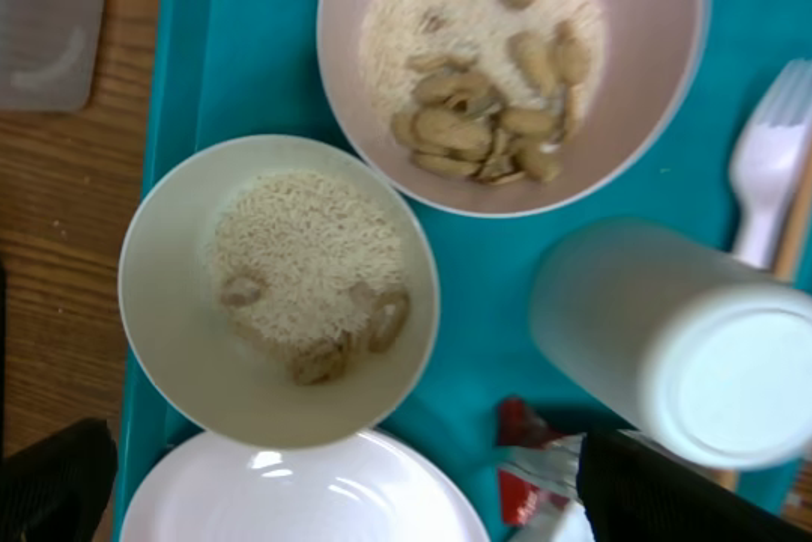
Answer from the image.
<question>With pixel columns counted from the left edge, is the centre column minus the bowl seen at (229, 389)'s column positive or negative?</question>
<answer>positive</answer>
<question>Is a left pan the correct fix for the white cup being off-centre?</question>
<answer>no</answer>
